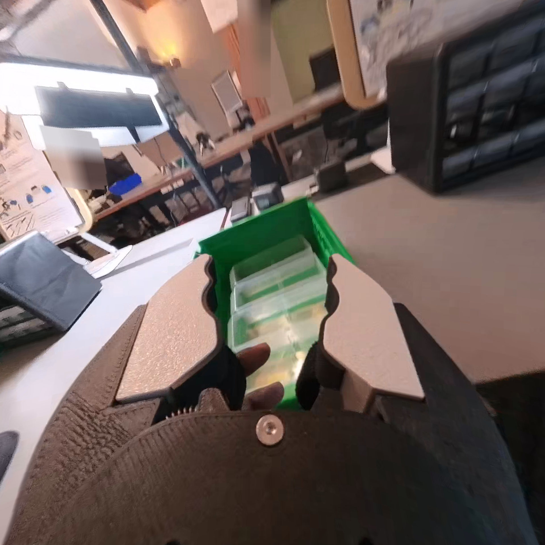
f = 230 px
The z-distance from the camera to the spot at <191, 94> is 185.8in.
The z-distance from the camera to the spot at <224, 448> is 1.8in.
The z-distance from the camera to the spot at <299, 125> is 66.1in.
